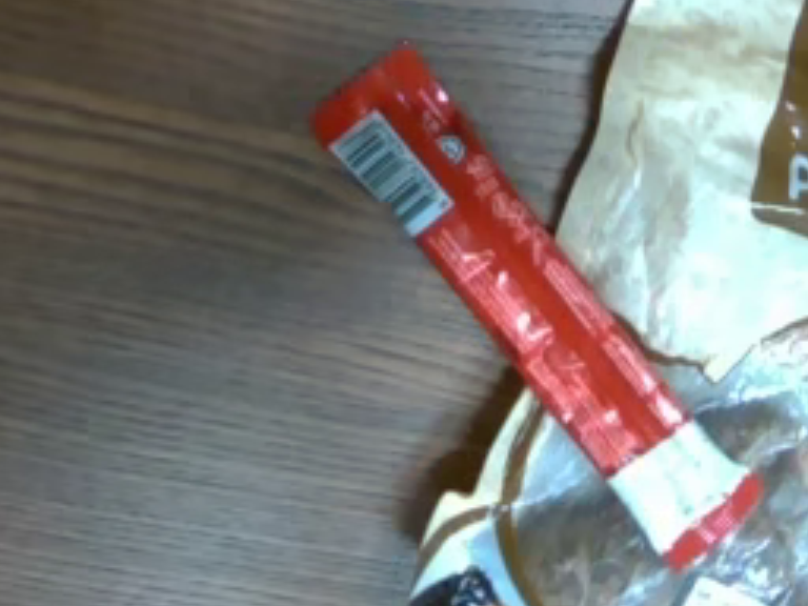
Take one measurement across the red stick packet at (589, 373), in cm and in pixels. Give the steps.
Actual span ≈ 15.9 cm
Opposite edges: (354, 79), (720, 537)
Apparent span = √((720 - 354)² + (537 - 79)²) = 586 px
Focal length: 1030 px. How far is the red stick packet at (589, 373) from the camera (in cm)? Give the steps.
Depth = focal length × actual span / apparent span = 1030 × 15.9 / 586 = 27.9 cm
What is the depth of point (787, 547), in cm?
29.0
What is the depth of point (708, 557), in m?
0.285
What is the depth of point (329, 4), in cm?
26.7
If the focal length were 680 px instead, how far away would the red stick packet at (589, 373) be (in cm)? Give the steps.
Depth = focal length × actual span / apparent span = 680 × 15.9 / 586 = 18.5 cm
